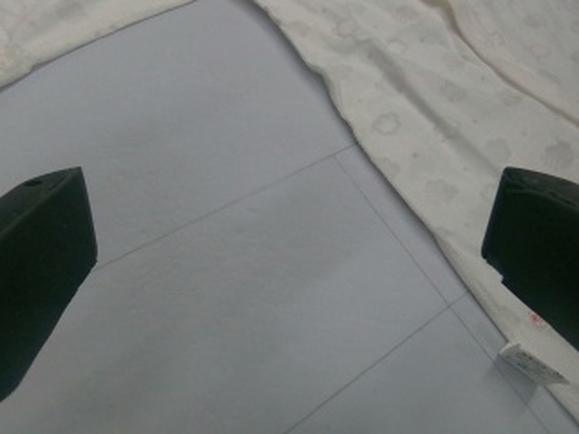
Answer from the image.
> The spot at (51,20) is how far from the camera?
21.0 centimetres
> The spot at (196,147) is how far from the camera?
19.4 centimetres
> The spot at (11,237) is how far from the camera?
5.9 centimetres
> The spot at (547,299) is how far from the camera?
7.6 centimetres
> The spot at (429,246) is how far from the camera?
19.6 centimetres
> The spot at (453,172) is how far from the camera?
21.6 centimetres
